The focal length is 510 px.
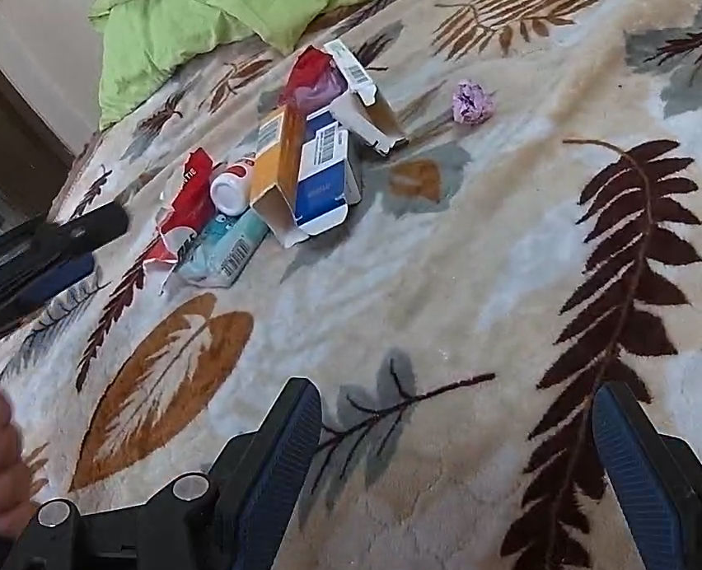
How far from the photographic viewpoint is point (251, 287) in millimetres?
314

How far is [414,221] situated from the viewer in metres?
0.268

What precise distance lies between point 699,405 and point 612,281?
6.3cm

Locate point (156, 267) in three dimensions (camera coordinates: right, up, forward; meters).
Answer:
(-0.144, 0.011, 0.352)

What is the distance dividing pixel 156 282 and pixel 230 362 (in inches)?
5.87

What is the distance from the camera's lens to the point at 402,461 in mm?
186

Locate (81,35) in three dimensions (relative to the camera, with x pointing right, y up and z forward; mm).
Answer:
(-701, 581, 1010)

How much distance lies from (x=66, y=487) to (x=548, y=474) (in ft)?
1.046

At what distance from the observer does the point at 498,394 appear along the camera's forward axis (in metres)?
0.179

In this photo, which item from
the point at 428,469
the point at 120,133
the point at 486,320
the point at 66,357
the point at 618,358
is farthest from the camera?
the point at 120,133

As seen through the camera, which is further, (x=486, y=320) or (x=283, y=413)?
(x=486, y=320)

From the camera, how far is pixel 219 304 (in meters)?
0.322

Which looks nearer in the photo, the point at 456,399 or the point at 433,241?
the point at 456,399

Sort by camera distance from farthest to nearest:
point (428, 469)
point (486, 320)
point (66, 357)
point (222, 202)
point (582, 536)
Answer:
point (66, 357)
point (222, 202)
point (486, 320)
point (428, 469)
point (582, 536)

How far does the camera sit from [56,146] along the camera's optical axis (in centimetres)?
114.0

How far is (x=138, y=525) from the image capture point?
0.237 feet

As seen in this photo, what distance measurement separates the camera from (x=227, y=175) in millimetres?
331

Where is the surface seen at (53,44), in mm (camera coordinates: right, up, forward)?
(-800, 578, 1029)

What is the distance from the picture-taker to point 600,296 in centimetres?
17.6

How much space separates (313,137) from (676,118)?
22.1 centimetres

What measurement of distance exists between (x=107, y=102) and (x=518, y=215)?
83.3 centimetres

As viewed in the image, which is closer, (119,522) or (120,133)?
(119,522)

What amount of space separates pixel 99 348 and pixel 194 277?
126mm
